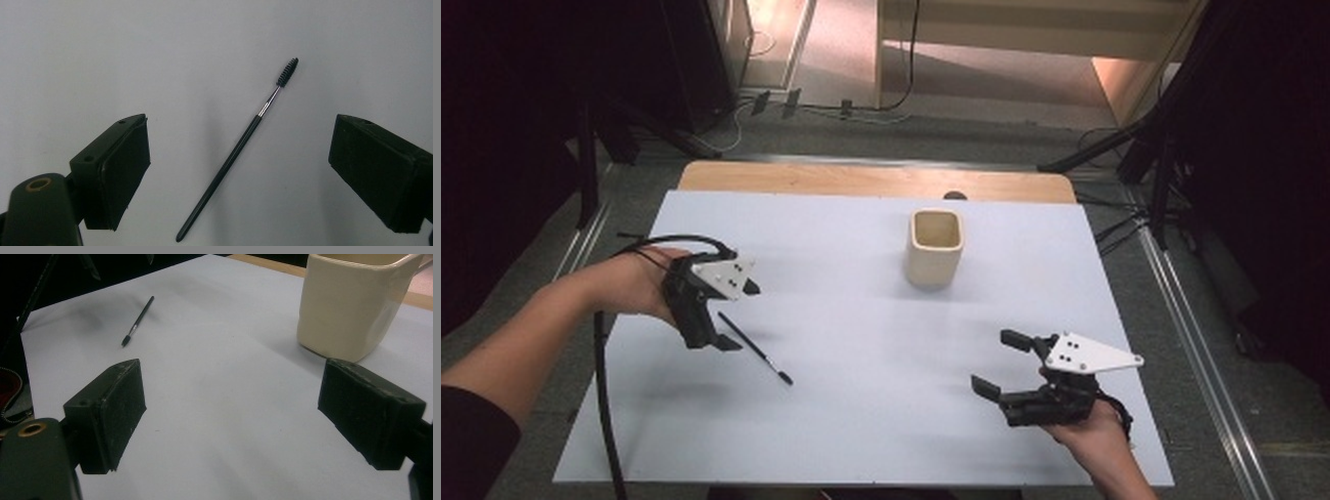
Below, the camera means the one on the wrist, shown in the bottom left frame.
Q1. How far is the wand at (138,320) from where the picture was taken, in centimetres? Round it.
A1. approximately 39 centimetres

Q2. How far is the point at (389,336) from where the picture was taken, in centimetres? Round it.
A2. approximately 29 centimetres

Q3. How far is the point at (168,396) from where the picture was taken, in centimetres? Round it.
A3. approximately 25 centimetres

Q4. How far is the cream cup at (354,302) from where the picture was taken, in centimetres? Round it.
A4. approximately 21 centimetres

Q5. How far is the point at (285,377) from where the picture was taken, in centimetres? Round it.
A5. approximately 25 centimetres

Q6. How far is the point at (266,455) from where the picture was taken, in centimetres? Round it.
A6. approximately 19 centimetres

